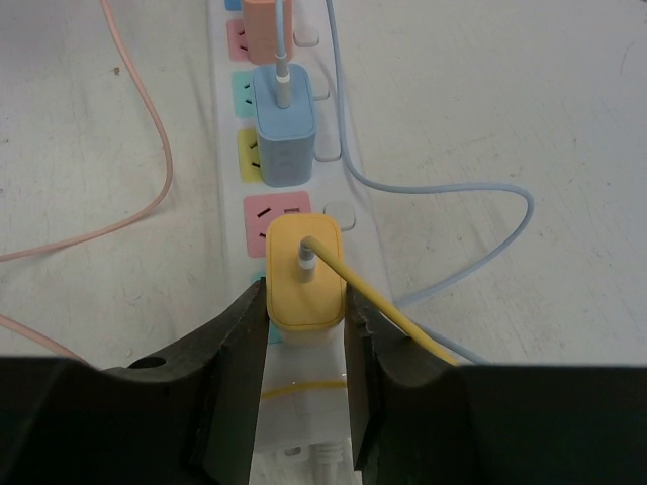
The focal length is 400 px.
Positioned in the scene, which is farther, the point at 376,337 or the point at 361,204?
the point at 361,204

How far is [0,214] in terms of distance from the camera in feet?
0.711

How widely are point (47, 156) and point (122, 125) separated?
0.151ft

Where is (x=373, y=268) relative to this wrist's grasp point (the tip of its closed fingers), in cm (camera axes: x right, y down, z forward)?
(3.0, -0.7, 4.2)

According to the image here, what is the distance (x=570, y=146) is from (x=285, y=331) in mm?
244

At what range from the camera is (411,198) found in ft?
0.793

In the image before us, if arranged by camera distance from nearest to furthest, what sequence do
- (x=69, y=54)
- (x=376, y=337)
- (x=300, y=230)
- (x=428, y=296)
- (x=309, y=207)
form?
(x=376, y=337) → (x=300, y=230) → (x=309, y=207) → (x=428, y=296) → (x=69, y=54)

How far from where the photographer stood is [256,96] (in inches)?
6.71

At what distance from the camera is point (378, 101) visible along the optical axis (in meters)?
0.265

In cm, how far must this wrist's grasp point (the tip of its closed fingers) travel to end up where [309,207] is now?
5.9

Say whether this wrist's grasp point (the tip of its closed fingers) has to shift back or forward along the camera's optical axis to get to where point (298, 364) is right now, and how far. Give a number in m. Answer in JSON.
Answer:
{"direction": "forward", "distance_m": 0.023}

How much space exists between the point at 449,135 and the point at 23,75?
0.276 meters

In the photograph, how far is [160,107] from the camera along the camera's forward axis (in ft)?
0.820

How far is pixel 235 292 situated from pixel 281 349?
0.034 metres

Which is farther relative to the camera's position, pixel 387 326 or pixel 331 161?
pixel 331 161

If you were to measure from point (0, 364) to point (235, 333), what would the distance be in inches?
2.45

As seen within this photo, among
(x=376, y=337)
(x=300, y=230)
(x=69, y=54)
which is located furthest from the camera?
(x=69, y=54)

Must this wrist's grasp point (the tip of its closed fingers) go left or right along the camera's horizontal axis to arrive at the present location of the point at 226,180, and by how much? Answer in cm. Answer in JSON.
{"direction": "left", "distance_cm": 4.3}

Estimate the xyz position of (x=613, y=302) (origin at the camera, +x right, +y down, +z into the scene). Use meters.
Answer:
(0.169, 0.032, 0.229)

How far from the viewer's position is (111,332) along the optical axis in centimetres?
20.0

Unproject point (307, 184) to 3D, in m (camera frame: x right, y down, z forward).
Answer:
(-0.008, -0.033, 0.203)

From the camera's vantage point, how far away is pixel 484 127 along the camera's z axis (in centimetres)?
26.5

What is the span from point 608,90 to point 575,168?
7.9 centimetres

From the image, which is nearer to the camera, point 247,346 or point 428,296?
point 247,346

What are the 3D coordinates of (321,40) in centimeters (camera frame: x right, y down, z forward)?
(-0.1, -14.7, 27.9)

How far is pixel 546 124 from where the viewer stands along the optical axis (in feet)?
0.888

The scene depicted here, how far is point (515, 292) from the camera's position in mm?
226
